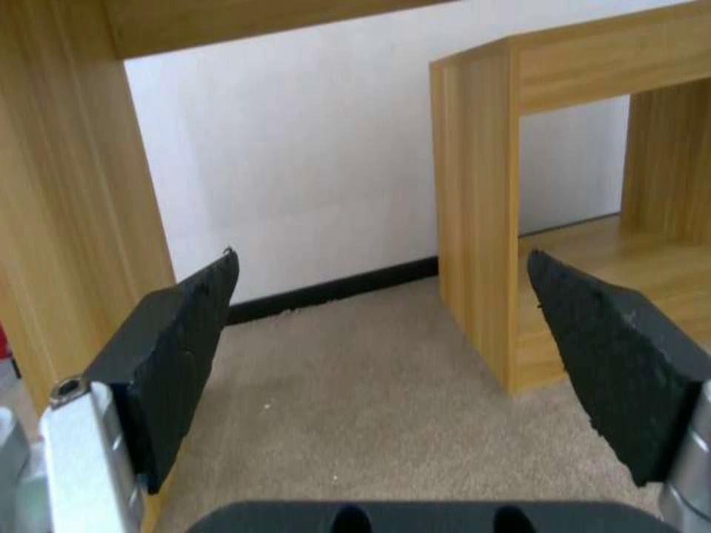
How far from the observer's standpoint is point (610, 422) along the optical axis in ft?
0.300

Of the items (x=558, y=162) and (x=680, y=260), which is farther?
(x=558, y=162)

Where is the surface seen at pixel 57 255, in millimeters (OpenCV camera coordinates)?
(-356, -10, 419)

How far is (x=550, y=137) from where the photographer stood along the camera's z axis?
3.433ft

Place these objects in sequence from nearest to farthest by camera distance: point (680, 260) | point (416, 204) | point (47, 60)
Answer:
1. point (47, 60)
2. point (680, 260)
3. point (416, 204)

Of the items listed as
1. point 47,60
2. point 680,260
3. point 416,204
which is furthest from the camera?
point 416,204

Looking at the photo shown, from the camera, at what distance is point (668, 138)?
851 mm

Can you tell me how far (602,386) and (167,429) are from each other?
4.31 inches

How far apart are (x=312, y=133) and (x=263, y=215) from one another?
222 mm

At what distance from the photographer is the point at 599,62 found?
1.795ft

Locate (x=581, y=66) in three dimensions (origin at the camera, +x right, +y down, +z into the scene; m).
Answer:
(0.349, -0.233, 0.545)

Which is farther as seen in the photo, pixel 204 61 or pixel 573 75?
pixel 204 61

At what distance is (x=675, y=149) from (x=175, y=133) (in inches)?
48.84

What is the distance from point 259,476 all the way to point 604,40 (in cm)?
77.0

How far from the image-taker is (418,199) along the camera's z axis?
1057 mm

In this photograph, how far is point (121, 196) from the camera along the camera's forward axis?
0.585 meters

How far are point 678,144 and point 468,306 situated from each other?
582 mm

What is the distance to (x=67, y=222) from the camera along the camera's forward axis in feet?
1.461

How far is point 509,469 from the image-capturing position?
21.58 inches

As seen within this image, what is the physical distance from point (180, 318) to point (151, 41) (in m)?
0.712

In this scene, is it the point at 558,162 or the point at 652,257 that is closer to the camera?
the point at 652,257

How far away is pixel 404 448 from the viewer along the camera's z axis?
0.612m

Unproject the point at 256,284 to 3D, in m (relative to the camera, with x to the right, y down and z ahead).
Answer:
(-0.294, 0.042, 1.053)
